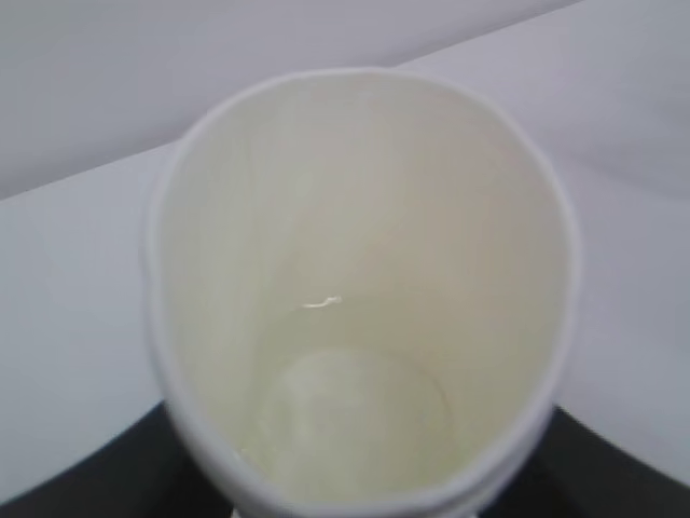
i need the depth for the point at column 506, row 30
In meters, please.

0.523m.

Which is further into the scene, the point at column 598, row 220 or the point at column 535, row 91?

The point at column 535, row 91.

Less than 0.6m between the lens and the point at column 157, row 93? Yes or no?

Yes.

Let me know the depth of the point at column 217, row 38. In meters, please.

0.359m.

